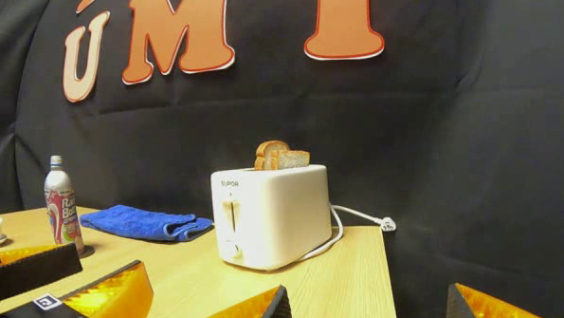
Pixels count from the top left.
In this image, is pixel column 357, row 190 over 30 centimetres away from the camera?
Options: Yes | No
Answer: Yes
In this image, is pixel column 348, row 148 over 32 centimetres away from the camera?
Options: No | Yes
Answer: Yes
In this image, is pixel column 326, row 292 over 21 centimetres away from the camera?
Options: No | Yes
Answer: Yes
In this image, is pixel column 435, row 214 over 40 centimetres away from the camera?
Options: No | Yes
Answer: Yes
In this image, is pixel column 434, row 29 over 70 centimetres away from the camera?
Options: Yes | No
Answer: No
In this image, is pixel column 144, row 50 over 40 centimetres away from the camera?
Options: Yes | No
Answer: Yes
